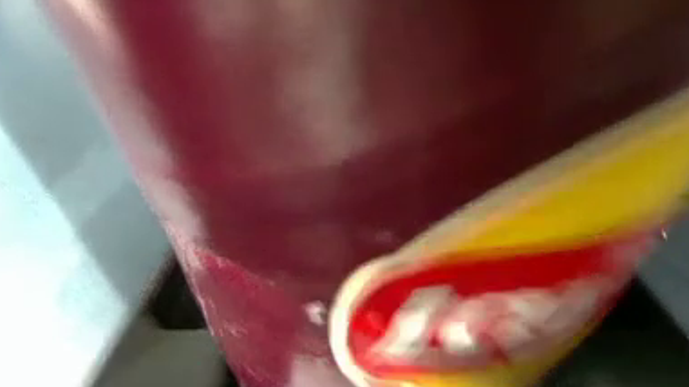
> How far is it from the spot at pixel (111, 281) over to the spot at pixel (13, 246)? In cm, please.
5.0 cm
> How far does the camera sit from the spot at pixel (67, 201)? In cm, please.
27.2 cm
> What is the distance between the camera and the spot at pixel (13, 246)? In cm, please.
25.8 cm
> please estimate depth for the spot at pixel (80, 163)
In cm, please.
28.5 cm
> How much is the distance from the spot at pixel (82, 353) to the spot at pixel (151, 252)? In cm, please.
4.9 cm
> Let me know the depth of the spot at pixel (20, 386). In cm, please.
22.2 cm
> Give the 3D distance separating the spot at pixel (20, 386) and the spot at pixel (80, 163). In cm, please.
10.8 cm
> What distance is the spot at pixel (151, 252) from the camera at? In cm, please.
25.6 cm
